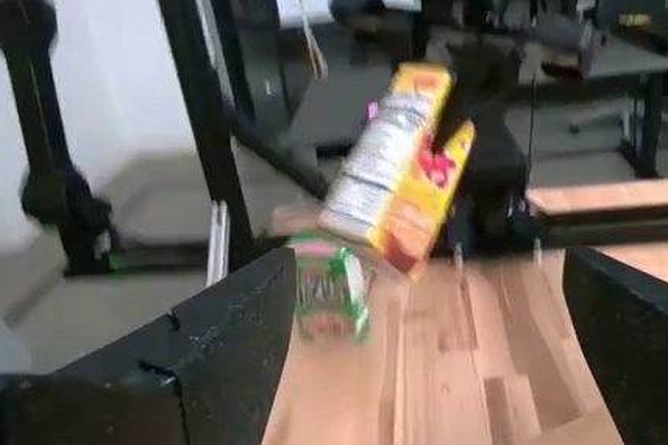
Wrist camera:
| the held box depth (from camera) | 30.4 centimeters. |
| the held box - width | 7.2 centimeters. |
